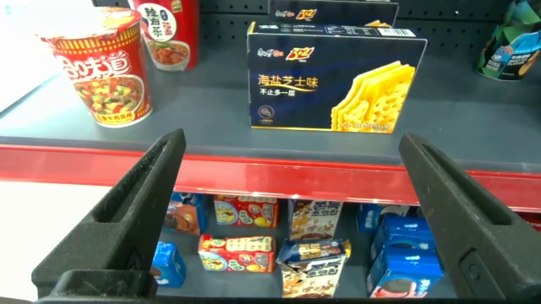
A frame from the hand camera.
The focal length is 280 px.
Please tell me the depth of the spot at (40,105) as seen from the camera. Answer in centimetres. roughly 33.2 cm
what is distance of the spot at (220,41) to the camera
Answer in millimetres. roughly 468 mm
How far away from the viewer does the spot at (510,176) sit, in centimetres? roughly 25.3 cm
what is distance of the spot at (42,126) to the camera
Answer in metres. roughly 0.299 m
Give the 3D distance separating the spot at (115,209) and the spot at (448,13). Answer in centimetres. roughly 52.4 cm
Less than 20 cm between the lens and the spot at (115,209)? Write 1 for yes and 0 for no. 1
